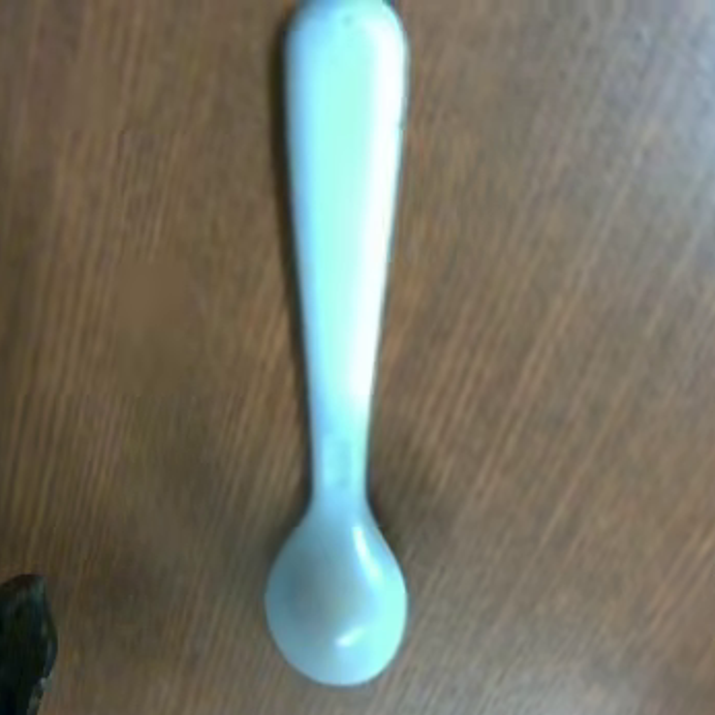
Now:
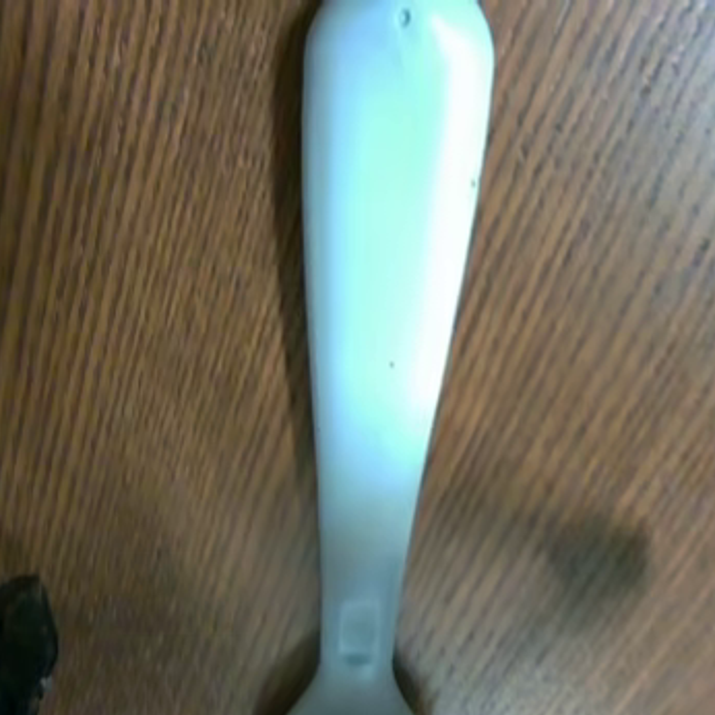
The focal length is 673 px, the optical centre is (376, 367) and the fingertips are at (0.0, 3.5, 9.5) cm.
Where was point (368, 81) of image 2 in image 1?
[324, 63]
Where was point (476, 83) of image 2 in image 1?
[394, 62]
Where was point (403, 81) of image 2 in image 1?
[346, 70]
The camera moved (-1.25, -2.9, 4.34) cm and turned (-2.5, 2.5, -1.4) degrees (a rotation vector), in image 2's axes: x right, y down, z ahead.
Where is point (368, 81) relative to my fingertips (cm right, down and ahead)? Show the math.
Same point in image 1: (324, 63)
Lens distortion: small
Corrected for the turn = (324, 63) rotated by (2.5, -2.5, 1.4) degrees = (301, 24)
Disparity in x = 301 - 368 = -67 px
Pixels from centre = 301 - 376 = -75 px
Depth = (focal length * move right - pixels from centre * move ahead) / disparity = (673 * (-1.25) - (-75) * 4.34) / (-67) = (-841.25 - (-325.5)) / (-67) = -515.75 / (-67) = 7.7 cm
Right of the camera = (x - centre x) * depth / focal length = (368 - 376) * 7.7 / 673 = -0.1 cm
Down from the camera = (y - centre y) * depth / focal length = (81 - 367) * 7.7 / 673 = -3.3 cm
From the fingertips = (right, down, depth) - fingertips = (-0.1, -3.3, 7.7) - (0.0, 3.5, 9.5) = (-0.1, -6.8, -1.8) cm
Would closing now pinch that exact spot? no
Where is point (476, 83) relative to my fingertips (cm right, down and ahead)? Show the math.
Same point in image 1: (394, 62)
Lens distortion: small
Corrected for the turn = (394, 62) rotated by (2.5, -2.5, 1.4) degrees = (373, 26)
Disparity in x = 373 - 476 = -103 px
Pixels from centre = 373 - 376 = -3 px
Depth = (focal length * move right - pixels from centre * move ahead) / disparity = (673 * (-1.25) - (-3) * 4.34) / (-103) = (-841.25 - (-13.02)) / (-103) = -828.23 / (-103) = 8.0 cm
Right of the camera = (x - centre x) * depth / focal length = (476 - 376) * 8.0 / 673 = 1.2 cm
Down from the camera = (y - centre y) * depth / focal length = (83 - 367) * 8.0 / 673 = -3.4 cm
From the fingertips = (right, down, depth) - fingertips = (1.2, -3.4, 8.0) - (0.0, 3.5, 9.5) = (1.2, -6.9, -1.5) cm
Would closing now pinch that exact spot? no
